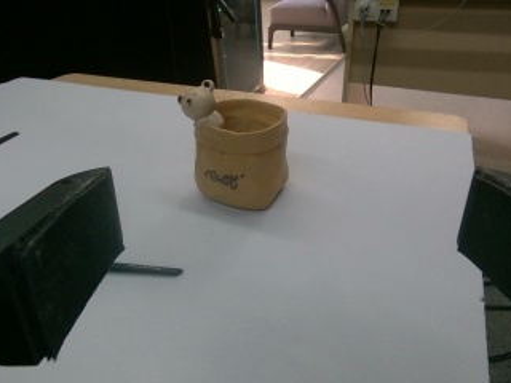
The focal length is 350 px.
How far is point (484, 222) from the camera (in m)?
0.083
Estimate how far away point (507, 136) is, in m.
1.848
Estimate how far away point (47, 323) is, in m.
0.063
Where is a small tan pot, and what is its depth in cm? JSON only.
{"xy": [241, 165], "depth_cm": 28.0}
